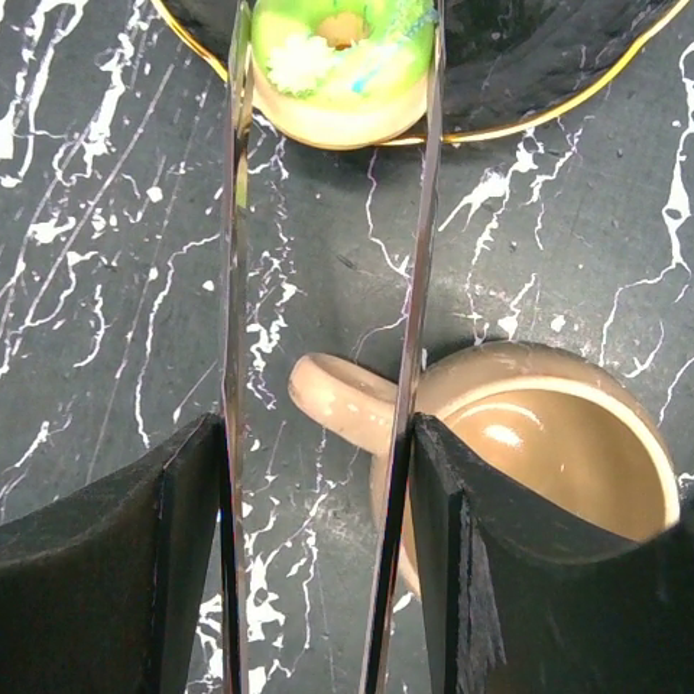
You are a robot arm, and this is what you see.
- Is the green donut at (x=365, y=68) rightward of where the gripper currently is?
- Yes.
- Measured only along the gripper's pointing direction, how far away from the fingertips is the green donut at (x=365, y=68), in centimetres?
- 8.5 cm.
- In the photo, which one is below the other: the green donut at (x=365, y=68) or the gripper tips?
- The gripper tips.
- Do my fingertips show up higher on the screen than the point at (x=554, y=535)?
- Yes.
